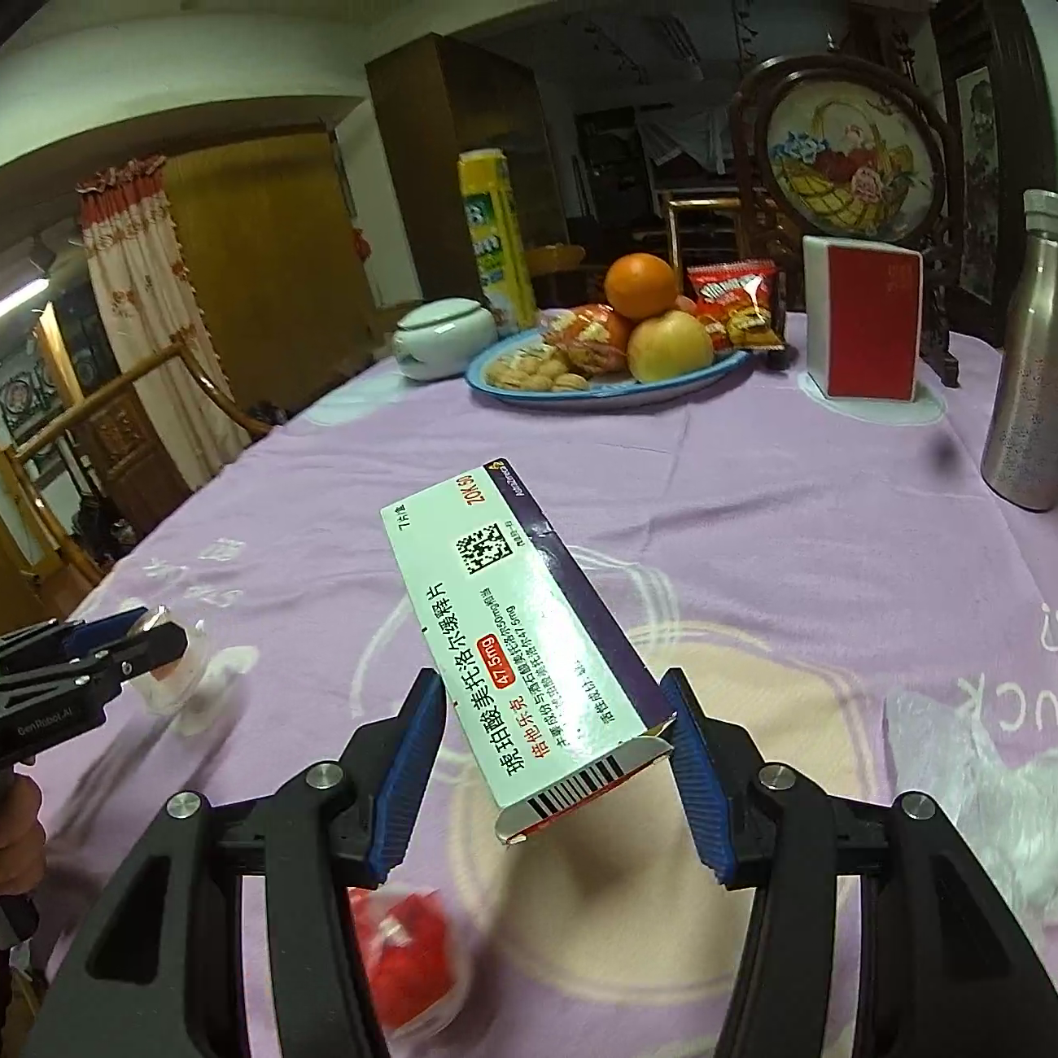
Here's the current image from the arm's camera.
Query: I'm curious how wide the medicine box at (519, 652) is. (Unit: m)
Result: I'd estimate 0.042m.
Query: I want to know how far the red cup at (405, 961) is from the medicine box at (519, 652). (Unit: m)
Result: I'd say 0.100m.
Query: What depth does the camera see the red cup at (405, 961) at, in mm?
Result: The red cup at (405, 961) sits about 103mm away.
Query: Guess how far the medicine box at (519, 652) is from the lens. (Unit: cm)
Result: About 11.3cm.
